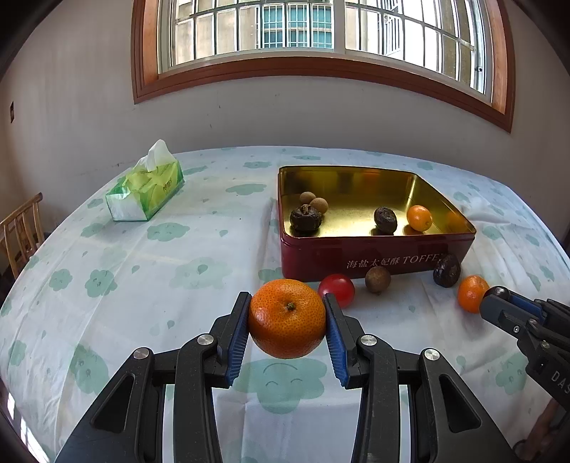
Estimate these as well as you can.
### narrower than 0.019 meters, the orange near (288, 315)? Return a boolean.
false

